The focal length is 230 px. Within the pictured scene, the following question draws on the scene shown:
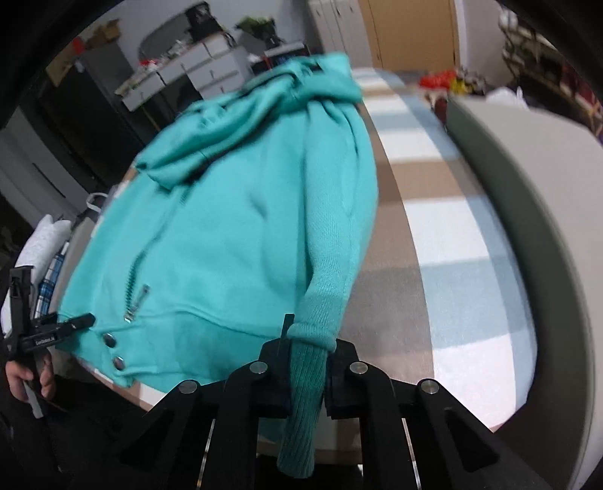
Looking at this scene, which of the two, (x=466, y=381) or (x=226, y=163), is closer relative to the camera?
(x=466, y=381)

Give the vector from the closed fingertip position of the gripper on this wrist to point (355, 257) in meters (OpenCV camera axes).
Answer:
(0.028, -0.040, 0.015)

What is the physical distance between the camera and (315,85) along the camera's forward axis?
0.808 ft

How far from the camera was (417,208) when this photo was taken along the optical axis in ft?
0.570

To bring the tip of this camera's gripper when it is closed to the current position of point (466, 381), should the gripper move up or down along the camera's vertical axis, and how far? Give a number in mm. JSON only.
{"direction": "down", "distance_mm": 35}

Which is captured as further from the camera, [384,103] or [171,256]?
[384,103]

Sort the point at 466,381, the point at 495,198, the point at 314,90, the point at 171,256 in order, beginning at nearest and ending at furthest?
the point at 466,381 < the point at 495,198 < the point at 171,256 < the point at 314,90

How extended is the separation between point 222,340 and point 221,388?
0.249ft

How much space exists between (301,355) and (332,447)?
0.074 meters

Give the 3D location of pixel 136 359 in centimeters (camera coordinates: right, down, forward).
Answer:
(-15.0, 8.3, 15.1)

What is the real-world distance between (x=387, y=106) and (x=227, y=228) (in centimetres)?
28.2

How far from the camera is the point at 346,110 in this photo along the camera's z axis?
241 mm

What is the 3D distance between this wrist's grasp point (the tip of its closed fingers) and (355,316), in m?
0.033

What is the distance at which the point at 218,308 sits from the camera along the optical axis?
15.8 cm

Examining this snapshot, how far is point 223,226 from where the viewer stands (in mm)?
197

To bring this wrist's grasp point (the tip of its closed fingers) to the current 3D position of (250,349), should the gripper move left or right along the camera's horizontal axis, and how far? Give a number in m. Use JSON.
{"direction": "left", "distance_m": 0.039}

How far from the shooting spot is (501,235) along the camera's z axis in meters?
0.142

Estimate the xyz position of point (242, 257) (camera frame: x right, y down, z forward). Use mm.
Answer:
(-52, -5, 177)

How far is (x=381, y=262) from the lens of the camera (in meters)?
0.159

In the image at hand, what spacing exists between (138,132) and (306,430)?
2057 mm

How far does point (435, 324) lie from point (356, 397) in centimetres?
8.5

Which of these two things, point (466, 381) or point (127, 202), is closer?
point (466, 381)

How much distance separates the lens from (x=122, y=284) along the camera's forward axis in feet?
0.660

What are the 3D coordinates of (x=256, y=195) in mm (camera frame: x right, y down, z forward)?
(-48, -62, 203)

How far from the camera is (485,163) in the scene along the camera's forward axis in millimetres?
156

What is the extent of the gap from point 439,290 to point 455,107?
20.5 cm

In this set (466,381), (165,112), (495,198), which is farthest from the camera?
(165,112)
